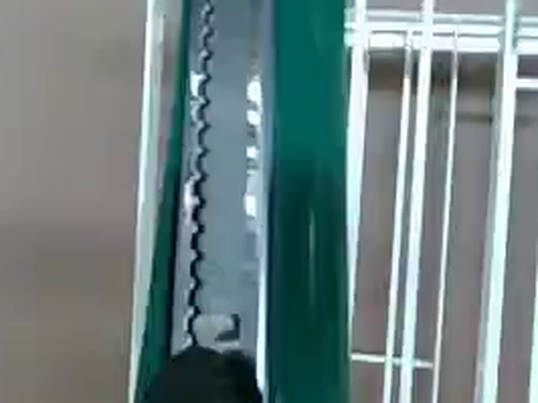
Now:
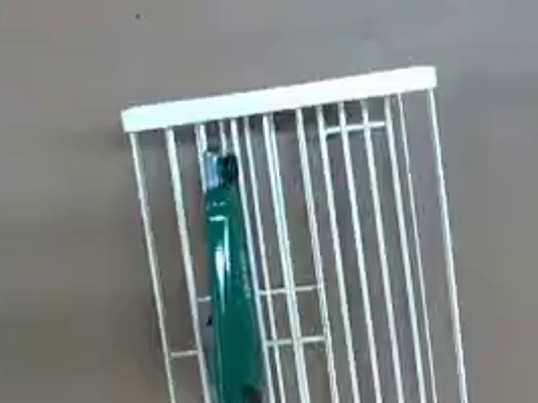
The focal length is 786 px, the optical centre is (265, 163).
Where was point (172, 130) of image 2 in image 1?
hidden
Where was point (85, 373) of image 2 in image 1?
out of view
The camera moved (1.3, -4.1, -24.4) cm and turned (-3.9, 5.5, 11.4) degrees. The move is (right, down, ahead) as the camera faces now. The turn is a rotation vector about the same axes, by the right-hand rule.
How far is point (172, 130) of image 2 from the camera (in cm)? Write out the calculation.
In image 1: hidden, so can't triangulate
Estimated depth ≈ 60.9 cm
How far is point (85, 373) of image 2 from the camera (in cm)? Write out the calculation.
In image 1: out of view, so can't triangulate
Estimated depth ≈ 63.3 cm
